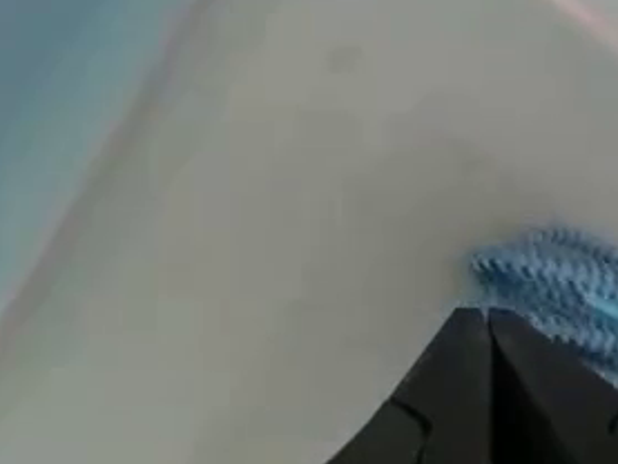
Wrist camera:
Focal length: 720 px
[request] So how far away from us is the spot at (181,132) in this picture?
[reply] about 126 millimeters
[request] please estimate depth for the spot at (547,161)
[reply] about 131 millimeters
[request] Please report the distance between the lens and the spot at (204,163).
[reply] about 127 millimeters
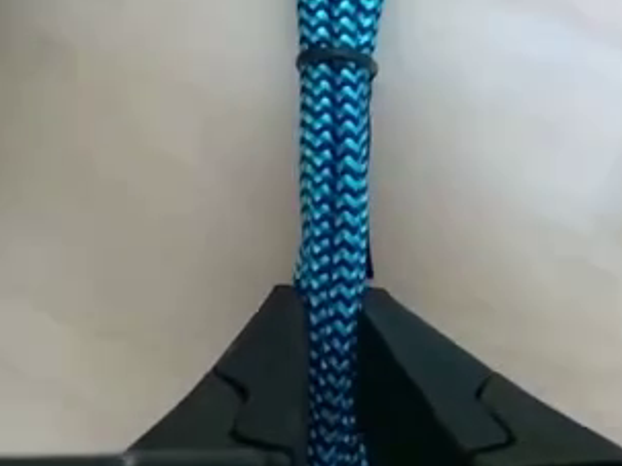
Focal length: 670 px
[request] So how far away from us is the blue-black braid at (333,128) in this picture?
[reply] about 97 millimeters
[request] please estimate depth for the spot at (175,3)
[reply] about 104 millimeters
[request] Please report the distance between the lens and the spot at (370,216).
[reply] about 108 millimeters
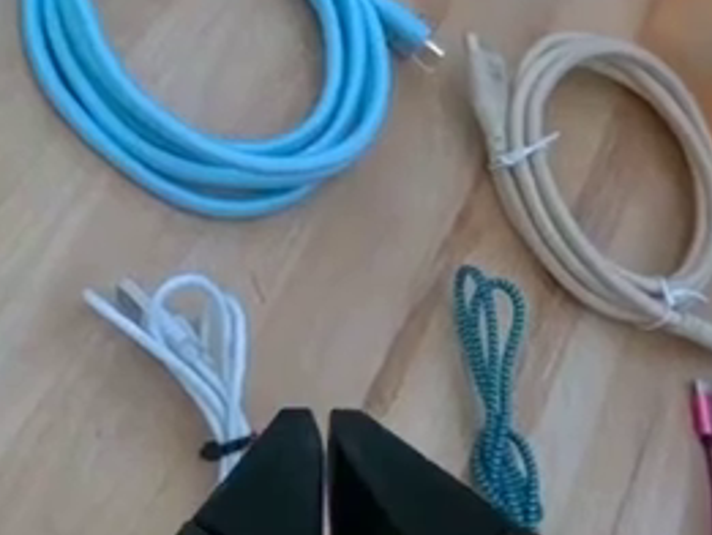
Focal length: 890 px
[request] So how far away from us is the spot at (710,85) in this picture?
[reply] about 436 millimeters
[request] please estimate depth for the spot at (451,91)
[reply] about 388 millimeters
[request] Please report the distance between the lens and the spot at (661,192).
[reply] about 441 millimeters
